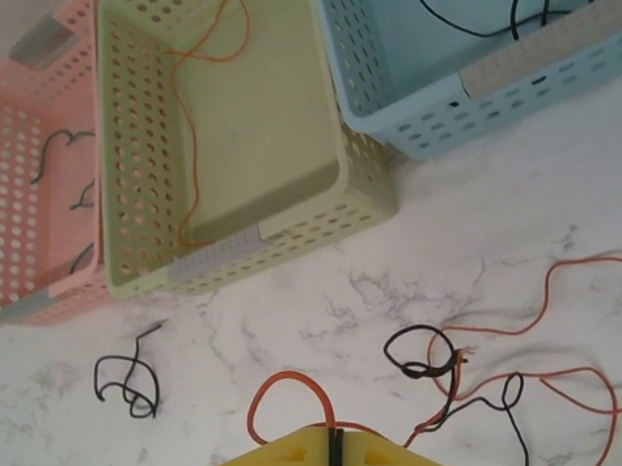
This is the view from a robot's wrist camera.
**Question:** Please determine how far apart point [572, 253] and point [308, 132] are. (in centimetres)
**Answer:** Best guess: 21.4 centimetres.

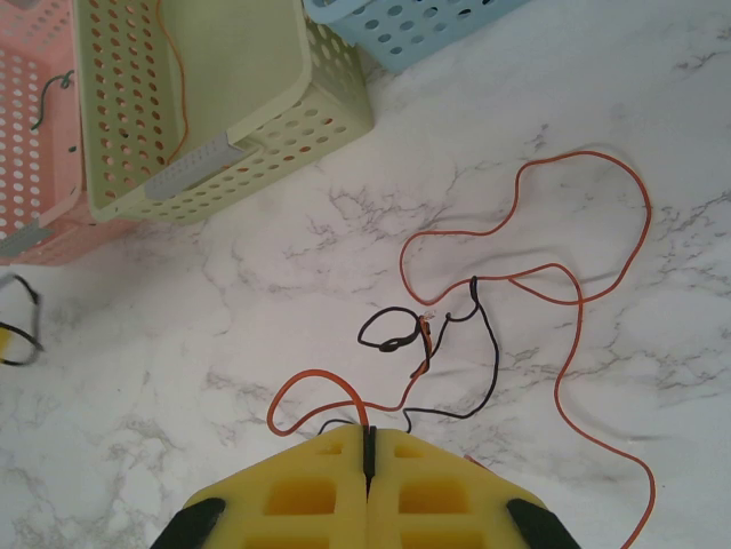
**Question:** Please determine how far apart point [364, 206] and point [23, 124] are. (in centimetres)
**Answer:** Best guess: 46.0 centimetres.

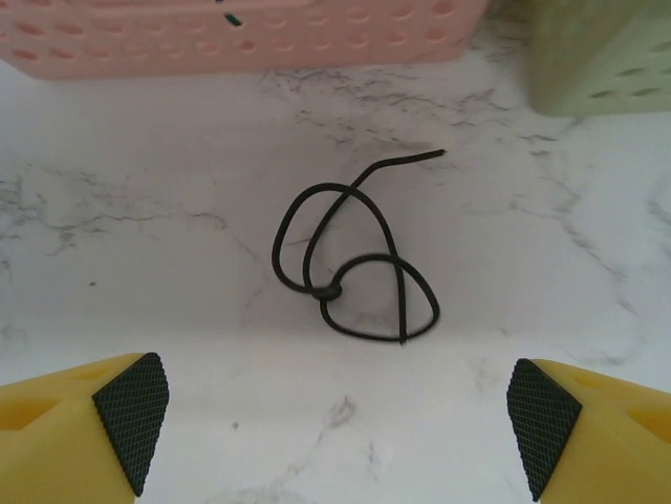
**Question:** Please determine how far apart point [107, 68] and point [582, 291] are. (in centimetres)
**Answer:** Best guess: 21.7 centimetres.

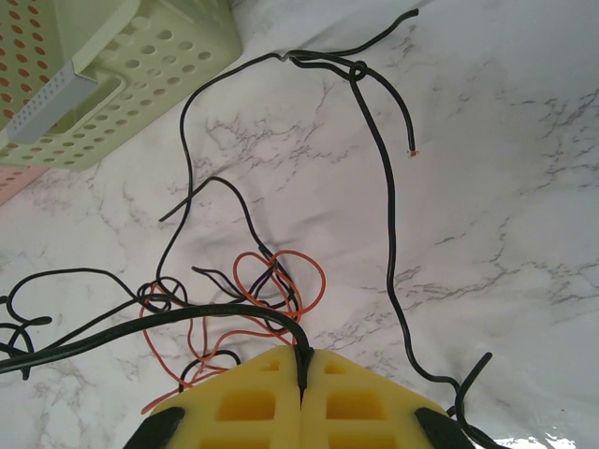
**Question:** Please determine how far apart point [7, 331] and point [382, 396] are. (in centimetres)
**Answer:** Best guess: 48.1 centimetres.

